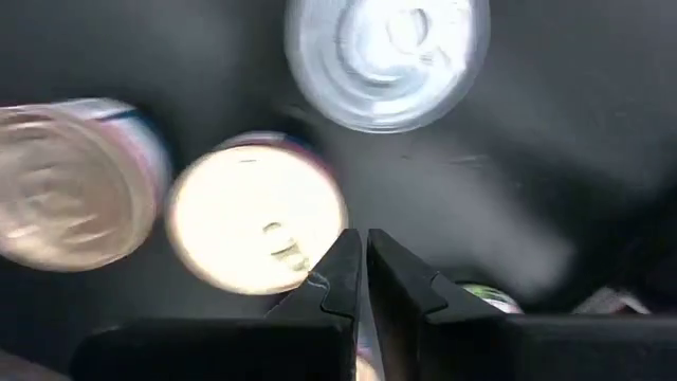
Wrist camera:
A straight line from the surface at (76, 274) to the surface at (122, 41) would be 16.3 cm long.
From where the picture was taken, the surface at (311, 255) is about 21.7 cm away.
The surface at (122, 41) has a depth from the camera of 17.9 cm.
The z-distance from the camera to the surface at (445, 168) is 21.2 cm.
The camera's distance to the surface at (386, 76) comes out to 17.7 cm.
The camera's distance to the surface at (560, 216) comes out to 22.8 cm.
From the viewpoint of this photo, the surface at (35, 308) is 24.8 cm away.
